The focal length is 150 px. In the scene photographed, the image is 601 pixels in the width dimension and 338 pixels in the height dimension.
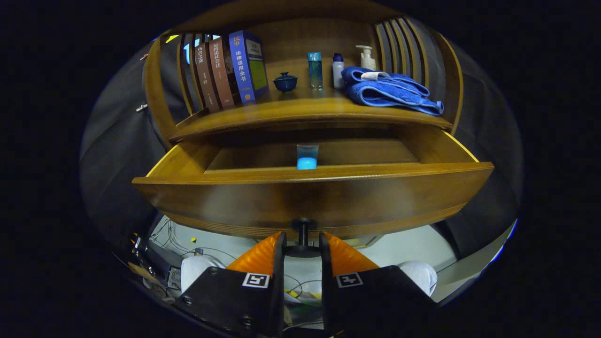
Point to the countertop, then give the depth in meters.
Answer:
(300,110), 0.214 meters

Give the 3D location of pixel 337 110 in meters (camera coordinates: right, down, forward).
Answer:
(0.050, -0.110, 0.203)

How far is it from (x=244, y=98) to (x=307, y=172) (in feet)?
1.224

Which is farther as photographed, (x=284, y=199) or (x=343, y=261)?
(x=284, y=199)

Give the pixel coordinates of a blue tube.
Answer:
(307, 157)

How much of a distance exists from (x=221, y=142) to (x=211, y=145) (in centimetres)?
4.2

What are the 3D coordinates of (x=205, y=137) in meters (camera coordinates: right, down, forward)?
(-0.242, -0.107, 0.315)

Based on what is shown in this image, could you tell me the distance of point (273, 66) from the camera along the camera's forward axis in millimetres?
408

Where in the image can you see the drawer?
[310, 197]

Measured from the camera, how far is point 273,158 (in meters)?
0.315

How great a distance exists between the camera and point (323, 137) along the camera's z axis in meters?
0.356

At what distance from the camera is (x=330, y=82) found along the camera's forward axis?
441mm

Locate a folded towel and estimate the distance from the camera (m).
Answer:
(389,89), 0.185 m

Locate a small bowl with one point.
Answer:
(285, 82)

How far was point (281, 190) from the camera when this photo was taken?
0.117m

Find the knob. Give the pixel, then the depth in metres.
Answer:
[303,234], 0.131 metres

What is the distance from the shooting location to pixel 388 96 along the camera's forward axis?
194mm

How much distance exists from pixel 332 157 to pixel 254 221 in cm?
20.2

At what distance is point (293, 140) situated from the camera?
359mm

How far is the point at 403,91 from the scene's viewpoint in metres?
0.183

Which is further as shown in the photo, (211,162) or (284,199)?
(211,162)

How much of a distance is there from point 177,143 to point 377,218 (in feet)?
1.211

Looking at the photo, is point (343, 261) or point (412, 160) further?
point (412, 160)
